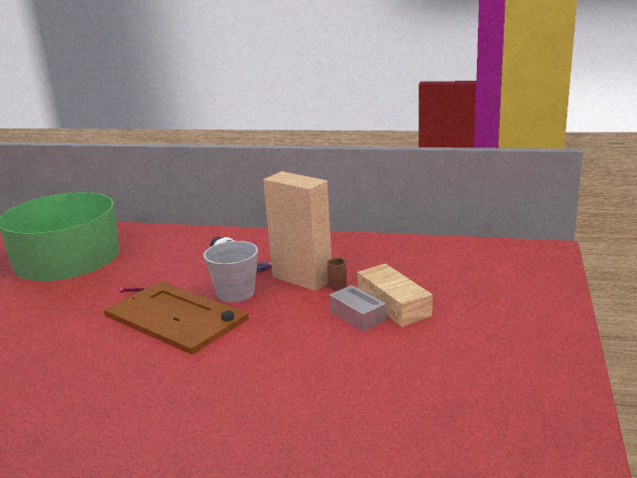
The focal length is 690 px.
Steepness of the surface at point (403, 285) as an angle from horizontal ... 0 deg
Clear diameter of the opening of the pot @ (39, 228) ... 0.20 m
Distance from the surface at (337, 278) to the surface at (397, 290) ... 0.12 m
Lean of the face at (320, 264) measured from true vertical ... 0 deg
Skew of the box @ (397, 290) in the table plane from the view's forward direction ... 26 deg
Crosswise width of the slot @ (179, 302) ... 0.03 m
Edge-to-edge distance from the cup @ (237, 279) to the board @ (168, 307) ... 0.02 m
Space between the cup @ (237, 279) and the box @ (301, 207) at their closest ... 0.03 m
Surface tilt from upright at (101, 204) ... 2 deg
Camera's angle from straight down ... 66 deg
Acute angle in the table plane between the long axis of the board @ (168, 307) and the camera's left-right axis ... 38 deg
